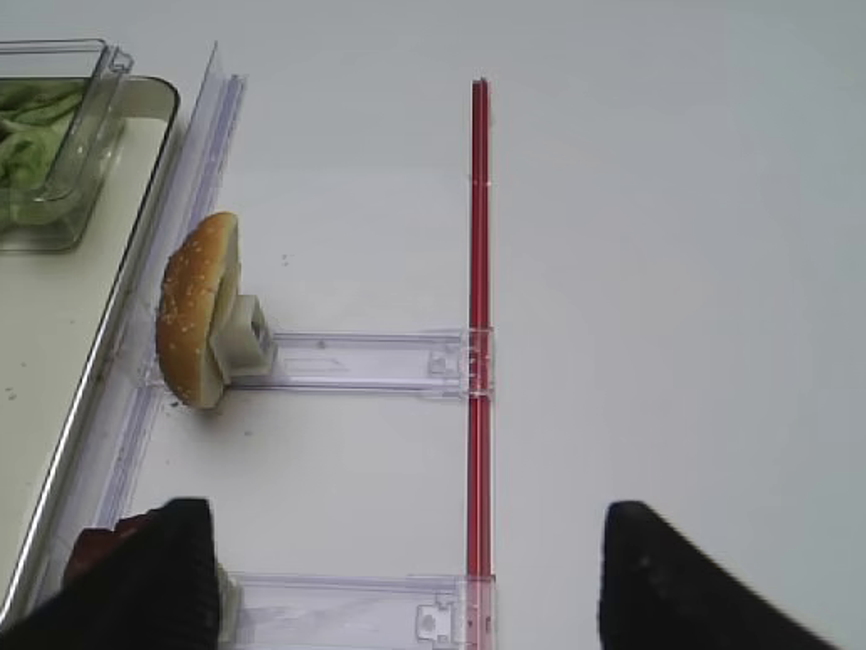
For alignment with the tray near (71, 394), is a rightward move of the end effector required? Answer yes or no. no
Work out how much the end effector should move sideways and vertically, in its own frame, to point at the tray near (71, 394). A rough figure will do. left: 165 millimeters; down: 102 millimeters
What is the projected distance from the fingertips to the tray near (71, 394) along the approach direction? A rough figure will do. 268 millimeters
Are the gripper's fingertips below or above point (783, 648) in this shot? above
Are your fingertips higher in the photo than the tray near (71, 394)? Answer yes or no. no
